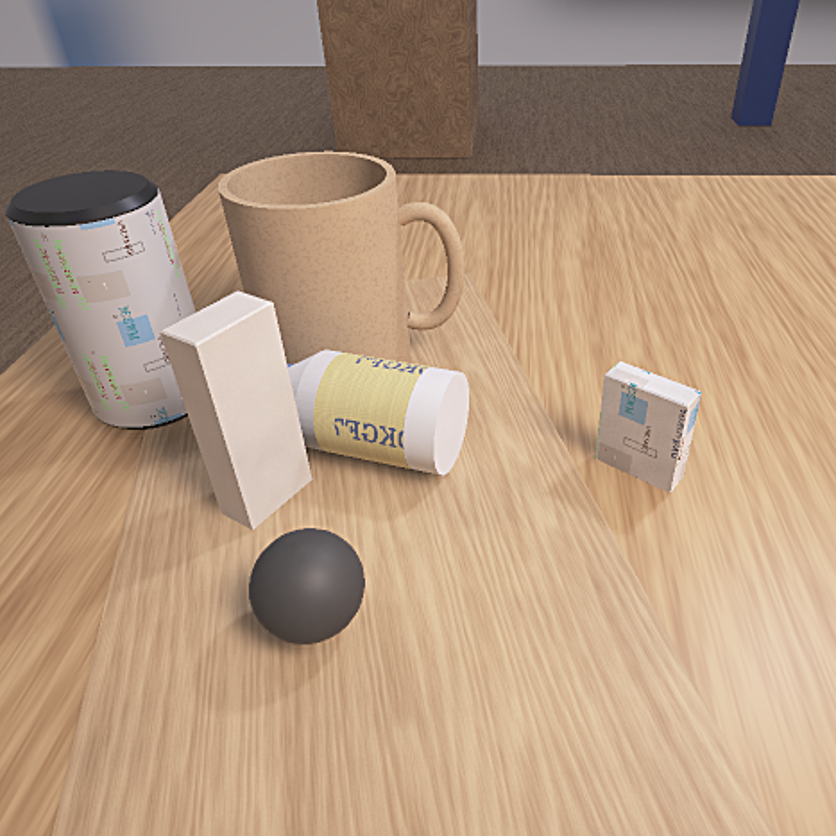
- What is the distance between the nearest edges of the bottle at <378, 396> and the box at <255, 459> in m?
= 0.005
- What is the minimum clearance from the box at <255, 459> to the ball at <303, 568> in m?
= 0.040
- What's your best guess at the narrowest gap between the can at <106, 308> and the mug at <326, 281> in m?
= 0.027
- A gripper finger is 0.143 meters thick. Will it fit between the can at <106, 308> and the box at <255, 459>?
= no
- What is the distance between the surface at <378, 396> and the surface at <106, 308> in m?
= 0.138
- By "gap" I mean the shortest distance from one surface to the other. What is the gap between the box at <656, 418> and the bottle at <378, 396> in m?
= 0.068
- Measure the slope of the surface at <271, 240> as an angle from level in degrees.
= 90
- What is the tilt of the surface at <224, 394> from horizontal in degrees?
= 90
